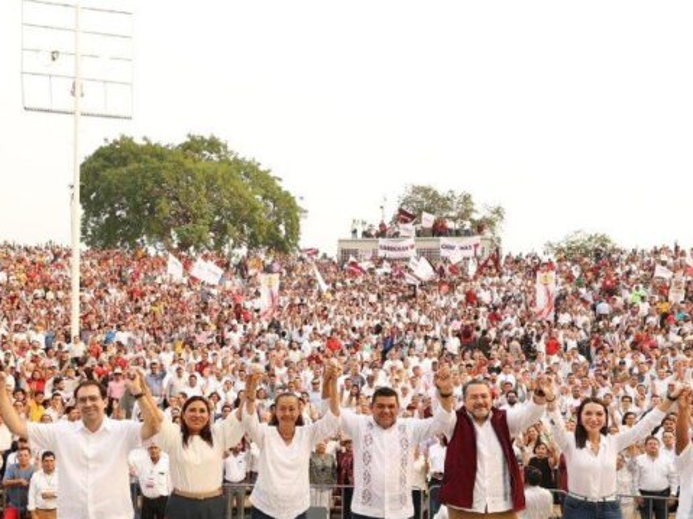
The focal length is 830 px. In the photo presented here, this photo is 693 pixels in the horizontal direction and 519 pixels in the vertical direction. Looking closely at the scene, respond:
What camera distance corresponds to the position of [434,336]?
71.9 ft

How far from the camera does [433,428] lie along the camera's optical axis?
5.35m

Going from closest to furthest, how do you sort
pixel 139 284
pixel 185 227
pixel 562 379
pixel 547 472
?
pixel 547 472
pixel 562 379
pixel 139 284
pixel 185 227

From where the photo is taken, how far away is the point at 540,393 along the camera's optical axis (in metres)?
4.91

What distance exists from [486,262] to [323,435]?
2665cm

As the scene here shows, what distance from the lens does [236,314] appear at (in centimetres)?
2440

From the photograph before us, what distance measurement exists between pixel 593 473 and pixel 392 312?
65.0 feet

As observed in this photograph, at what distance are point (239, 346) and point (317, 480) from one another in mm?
10422

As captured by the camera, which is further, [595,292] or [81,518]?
[595,292]

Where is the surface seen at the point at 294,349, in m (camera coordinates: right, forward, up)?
(-1.20, 19.46, -2.11)

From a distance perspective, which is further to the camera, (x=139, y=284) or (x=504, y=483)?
(x=139, y=284)

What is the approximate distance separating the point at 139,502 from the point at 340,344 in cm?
1147

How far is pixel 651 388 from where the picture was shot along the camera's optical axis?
44.3 feet

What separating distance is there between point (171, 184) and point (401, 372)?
3931 cm

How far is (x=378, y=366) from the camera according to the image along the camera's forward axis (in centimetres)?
1761

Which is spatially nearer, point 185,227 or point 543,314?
point 543,314

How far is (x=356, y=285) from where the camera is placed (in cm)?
3156

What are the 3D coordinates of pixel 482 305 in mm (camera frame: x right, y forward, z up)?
(4170, 25305, -1428)

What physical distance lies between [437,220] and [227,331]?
24.1 meters

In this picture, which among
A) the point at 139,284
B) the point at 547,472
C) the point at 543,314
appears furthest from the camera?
the point at 139,284

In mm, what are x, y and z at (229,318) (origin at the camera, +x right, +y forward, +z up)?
(-3219, 23135, -1655)

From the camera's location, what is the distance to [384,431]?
5285 mm

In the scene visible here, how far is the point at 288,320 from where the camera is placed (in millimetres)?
22912
